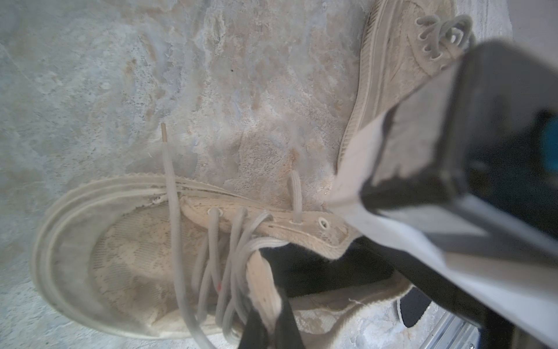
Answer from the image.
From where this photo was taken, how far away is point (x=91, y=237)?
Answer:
5.1 in
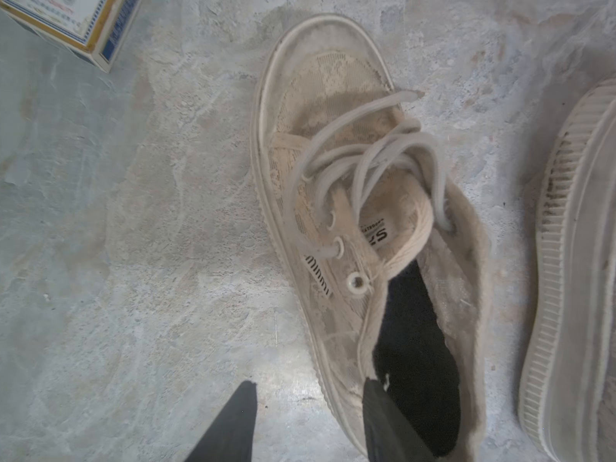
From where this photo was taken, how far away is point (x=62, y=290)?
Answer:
6.6 in
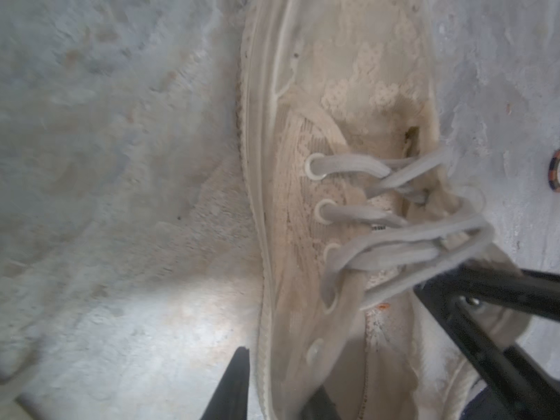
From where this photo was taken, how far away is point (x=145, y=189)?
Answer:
4.4 in
